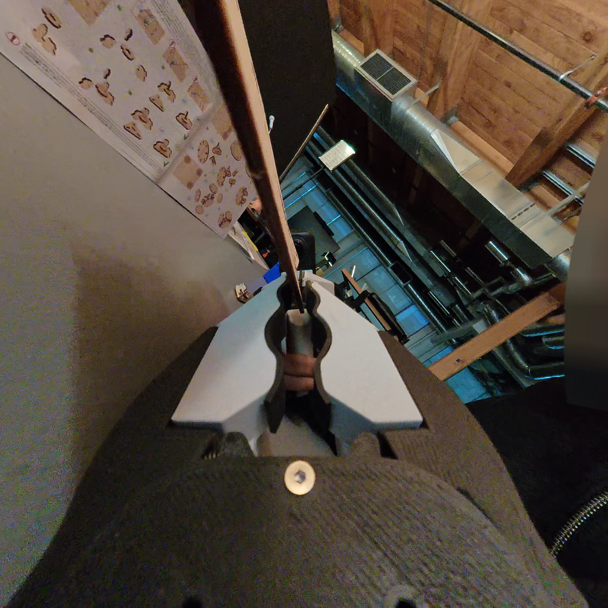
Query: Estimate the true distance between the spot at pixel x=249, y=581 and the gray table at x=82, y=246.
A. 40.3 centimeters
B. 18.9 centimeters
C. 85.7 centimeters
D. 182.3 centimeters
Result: B
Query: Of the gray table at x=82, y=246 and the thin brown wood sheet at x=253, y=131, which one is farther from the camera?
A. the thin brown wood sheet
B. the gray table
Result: B
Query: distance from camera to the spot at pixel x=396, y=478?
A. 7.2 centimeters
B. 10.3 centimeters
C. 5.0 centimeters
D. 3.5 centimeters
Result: C
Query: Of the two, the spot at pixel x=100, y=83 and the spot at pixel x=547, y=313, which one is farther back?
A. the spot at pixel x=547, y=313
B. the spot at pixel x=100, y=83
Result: A
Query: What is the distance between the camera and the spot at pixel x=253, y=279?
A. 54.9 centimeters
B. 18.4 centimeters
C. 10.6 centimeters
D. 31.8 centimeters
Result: A
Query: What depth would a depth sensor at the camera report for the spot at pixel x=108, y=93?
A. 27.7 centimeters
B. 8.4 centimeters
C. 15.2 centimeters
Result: A
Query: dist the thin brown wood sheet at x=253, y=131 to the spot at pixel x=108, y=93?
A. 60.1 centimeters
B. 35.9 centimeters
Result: B
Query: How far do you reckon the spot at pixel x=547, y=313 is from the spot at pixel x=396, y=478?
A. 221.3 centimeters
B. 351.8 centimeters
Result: B
